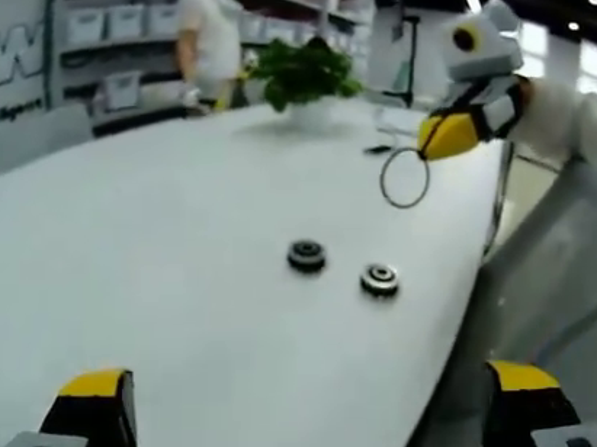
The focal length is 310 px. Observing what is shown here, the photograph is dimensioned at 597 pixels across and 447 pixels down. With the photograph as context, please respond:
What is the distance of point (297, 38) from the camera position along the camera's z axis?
118.16 inches

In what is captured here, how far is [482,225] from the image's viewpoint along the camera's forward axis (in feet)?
1.50

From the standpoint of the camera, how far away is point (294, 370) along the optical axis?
0.737ft

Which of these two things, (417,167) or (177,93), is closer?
(417,167)

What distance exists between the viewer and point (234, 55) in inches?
54.80

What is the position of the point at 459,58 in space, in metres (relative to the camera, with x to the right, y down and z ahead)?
(0.154, -0.159, 0.237)

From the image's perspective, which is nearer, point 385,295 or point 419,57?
point 385,295

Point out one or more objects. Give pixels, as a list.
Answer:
- ring [404,177]

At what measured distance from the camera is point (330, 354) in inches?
9.46

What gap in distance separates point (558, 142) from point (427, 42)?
5465mm

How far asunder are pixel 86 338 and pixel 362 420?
0.25 metres

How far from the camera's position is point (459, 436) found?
16.8 centimetres

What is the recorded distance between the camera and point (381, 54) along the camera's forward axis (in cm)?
467.8

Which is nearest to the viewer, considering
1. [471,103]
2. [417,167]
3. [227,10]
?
[471,103]

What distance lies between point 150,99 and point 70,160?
1.78 m

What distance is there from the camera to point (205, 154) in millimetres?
721

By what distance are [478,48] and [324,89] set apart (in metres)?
0.69

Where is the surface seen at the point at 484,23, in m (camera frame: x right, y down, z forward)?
(0.167, -0.182, 0.198)
